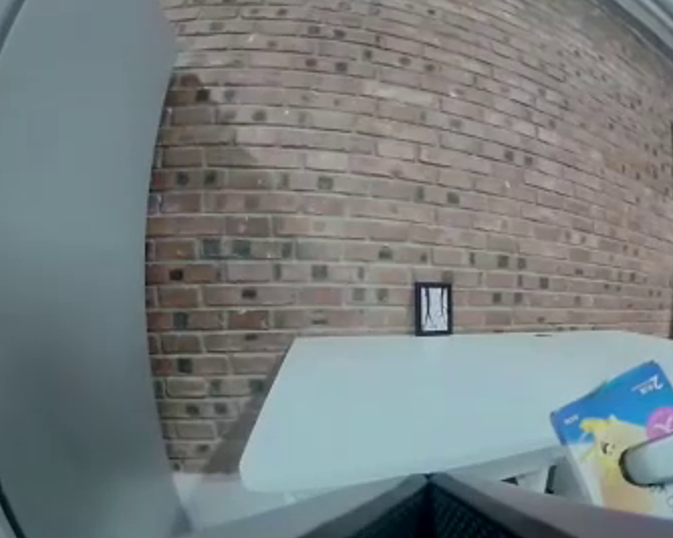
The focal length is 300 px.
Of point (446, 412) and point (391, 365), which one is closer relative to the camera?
point (446, 412)

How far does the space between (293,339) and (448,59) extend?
3.224 ft

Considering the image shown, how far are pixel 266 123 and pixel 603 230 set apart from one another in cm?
122.5

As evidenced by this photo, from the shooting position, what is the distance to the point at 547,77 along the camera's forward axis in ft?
2.979

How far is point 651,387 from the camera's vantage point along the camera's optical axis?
12.2 cm

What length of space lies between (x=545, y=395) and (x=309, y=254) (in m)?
0.641

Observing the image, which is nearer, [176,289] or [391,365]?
[391,365]

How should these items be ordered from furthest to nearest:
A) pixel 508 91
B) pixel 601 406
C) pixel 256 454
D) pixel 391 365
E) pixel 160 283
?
pixel 508 91
pixel 160 283
pixel 391 365
pixel 256 454
pixel 601 406

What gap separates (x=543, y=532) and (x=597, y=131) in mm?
1460

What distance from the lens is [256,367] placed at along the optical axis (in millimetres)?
797

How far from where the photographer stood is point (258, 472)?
212mm

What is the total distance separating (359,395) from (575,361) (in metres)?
0.469

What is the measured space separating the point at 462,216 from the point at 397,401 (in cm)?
67.1

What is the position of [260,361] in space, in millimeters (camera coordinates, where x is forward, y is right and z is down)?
(799, -207, 239)

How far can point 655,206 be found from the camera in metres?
0.945

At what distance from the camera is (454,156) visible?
86.2 cm

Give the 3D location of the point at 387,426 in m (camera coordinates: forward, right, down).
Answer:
(0.287, 0.048, 0.163)

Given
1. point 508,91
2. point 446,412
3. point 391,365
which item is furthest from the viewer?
point 508,91

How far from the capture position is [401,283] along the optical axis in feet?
2.742

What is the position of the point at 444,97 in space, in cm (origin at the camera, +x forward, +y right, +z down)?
(86.6, 30.3, -54.2)

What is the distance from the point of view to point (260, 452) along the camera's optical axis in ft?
0.797

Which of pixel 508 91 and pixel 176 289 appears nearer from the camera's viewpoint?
pixel 176 289

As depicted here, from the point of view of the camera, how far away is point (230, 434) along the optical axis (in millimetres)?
781
